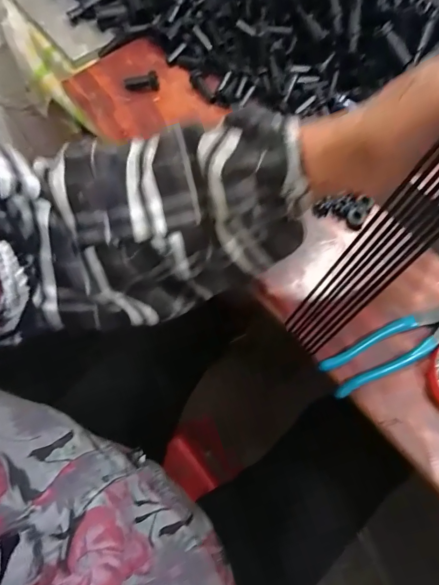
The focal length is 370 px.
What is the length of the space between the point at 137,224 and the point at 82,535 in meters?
0.179

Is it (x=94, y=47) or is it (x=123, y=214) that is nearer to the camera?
(x=123, y=214)

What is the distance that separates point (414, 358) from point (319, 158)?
195 mm

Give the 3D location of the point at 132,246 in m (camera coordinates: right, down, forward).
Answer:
(-0.051, -0.025, 0.244)

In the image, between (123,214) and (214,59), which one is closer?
(123,214)

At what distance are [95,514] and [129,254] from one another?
0.155 m

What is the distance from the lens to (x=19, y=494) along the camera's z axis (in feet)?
0.681

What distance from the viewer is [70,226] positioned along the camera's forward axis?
9.82 inches

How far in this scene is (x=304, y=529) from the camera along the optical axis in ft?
1.443

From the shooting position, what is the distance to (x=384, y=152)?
0.714 ft

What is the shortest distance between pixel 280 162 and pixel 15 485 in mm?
235

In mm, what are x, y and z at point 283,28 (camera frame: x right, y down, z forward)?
(82, -303, 481)

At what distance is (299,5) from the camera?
18.70 inches

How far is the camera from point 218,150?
0.236 metres

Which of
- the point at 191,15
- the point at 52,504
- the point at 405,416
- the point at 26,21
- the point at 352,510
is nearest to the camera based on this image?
the point at 52,504

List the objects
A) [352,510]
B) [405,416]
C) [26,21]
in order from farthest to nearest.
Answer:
[26,21]
[352,510]
[405,416]

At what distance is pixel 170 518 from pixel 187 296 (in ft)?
0.571

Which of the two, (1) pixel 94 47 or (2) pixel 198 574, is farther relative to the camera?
(1) pixel 94 47

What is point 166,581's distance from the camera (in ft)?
0.706

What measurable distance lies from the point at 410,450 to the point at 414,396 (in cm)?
4.8

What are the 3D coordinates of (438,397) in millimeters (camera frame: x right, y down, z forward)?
(196, 96, 302)

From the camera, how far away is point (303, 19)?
47.5 centimetres

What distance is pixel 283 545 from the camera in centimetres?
43.6
